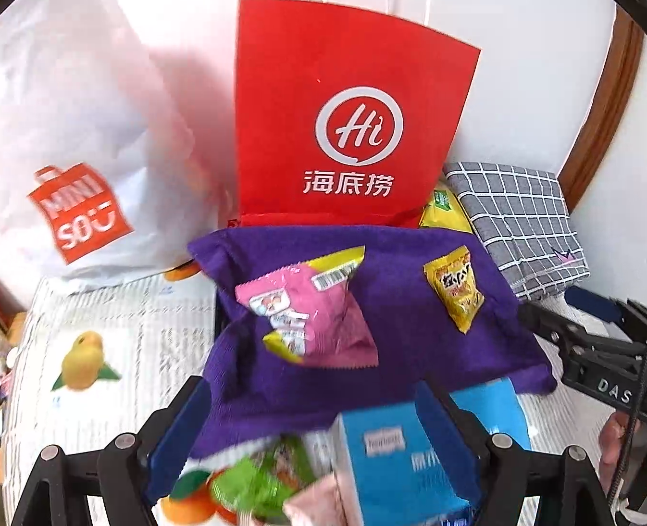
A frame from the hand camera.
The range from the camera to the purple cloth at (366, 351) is 25.2 cm.
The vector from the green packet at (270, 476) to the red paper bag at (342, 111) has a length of 28.4 cm.
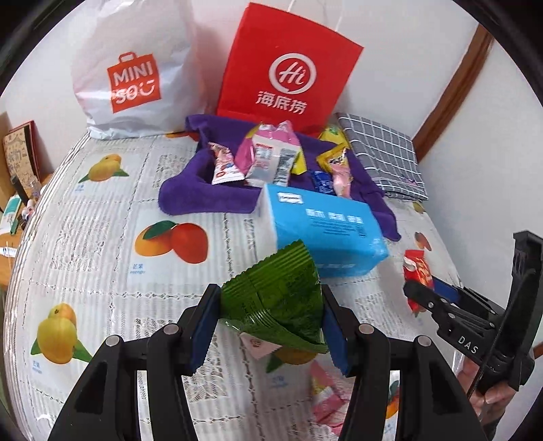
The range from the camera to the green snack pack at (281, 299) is 9.9 cm.
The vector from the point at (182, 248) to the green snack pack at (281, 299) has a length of 14.7 cm.
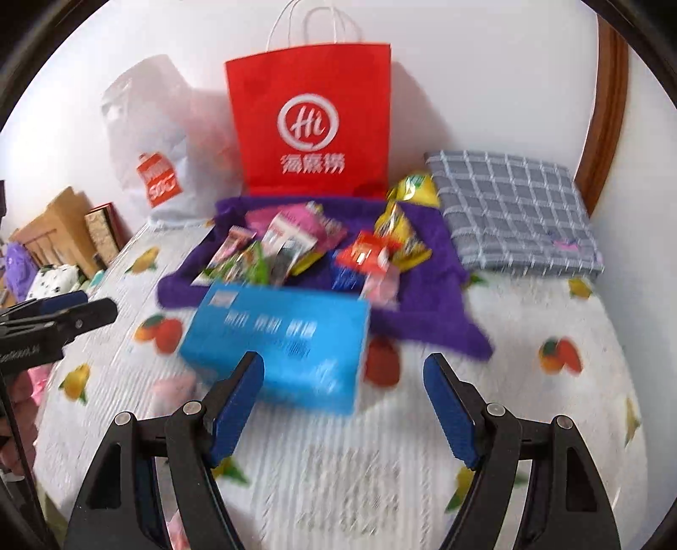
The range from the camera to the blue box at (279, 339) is 19.1 cm.
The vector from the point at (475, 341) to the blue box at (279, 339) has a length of 18.3 cm.
